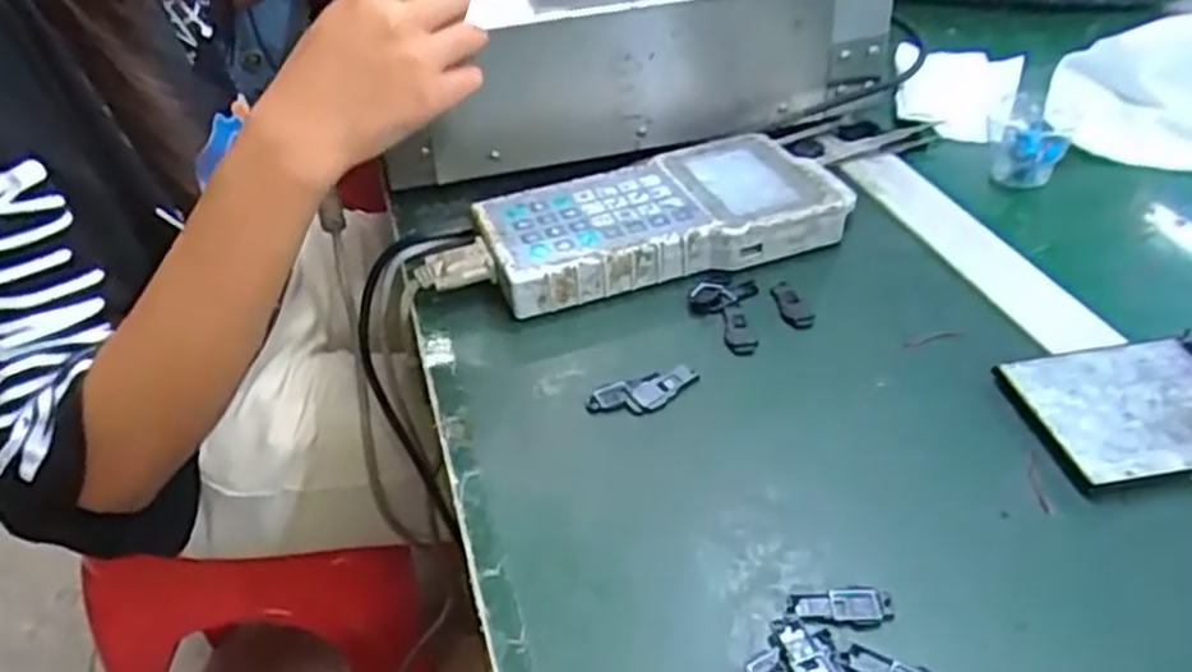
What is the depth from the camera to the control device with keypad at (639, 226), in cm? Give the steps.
Edge pixels: (498, 282), (855, 192)
True size across the line of sight ≈ 22.2 cm
Size in the image = √((855 - 498)² + (282 - 192)²) = 368 px
Focal length ≈ 930 px
Distance = focal length · true size / size in the image = 930 · 22.2 / 368 = 56.1 cm
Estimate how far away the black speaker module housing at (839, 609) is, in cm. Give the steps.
Edge pixels: (786, 607), (892, 607)
True size across the line of sight ≈ 4.0 cm
Size in the image = 892 - 786 = 106 px
Distance = focal length · true size / size in the image = 930 · 4.0 / 106 = 35.1 cm
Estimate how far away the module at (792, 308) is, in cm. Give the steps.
Edge pixels: (774, 285), (808, 328)
True size across the line of sight ≈ 3.0 cm
Size in the image = √((808 - 774)² + (328 - 285)²) = 55 px
Distance = focal length · true size / size in the image = 930 · 3.0 / 55 = 50.7 cm
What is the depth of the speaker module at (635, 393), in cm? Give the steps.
Edge pixels: (585, 408), (699, 378)
True size across the line of sight ≈ 5.8 cm
Size in the image = √((699 - 585)² + (408 - 378)²) = 118 px
Distance = focal length · true size / size in the image = 930 · 5.8 / 118 = 45.7 cm
